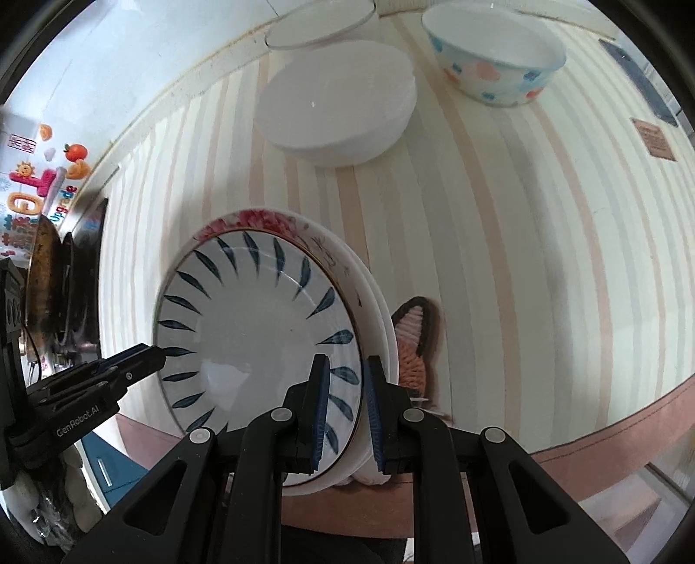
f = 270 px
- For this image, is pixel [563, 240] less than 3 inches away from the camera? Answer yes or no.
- No.
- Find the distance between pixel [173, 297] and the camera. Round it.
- About 7 inches.
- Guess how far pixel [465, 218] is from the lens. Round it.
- About 6 inches.
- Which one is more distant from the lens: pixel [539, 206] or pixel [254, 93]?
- Pixel [254, 93].
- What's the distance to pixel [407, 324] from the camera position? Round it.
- About 7 inches.
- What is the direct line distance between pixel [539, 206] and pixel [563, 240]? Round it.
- About 1 inch.
